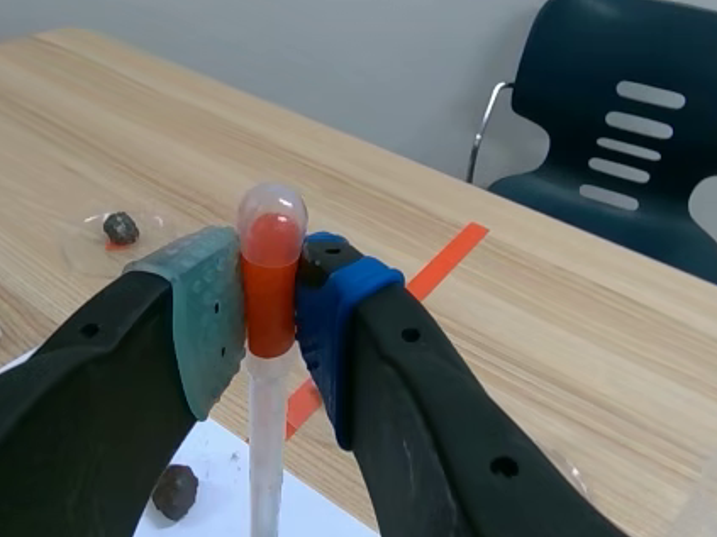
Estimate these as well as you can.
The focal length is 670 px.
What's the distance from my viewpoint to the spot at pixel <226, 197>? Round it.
Looks like 62 cm.
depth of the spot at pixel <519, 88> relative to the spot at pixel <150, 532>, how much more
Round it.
Estimated 81 cm.
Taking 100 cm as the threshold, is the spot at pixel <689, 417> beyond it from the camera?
no
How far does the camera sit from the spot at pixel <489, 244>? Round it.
The depth is 61 cm.
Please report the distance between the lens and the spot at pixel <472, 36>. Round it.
Somewhere near 118 cm.
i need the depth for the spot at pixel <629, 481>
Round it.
43 cm.
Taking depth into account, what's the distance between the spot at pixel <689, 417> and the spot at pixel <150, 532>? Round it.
Around 37 cm.
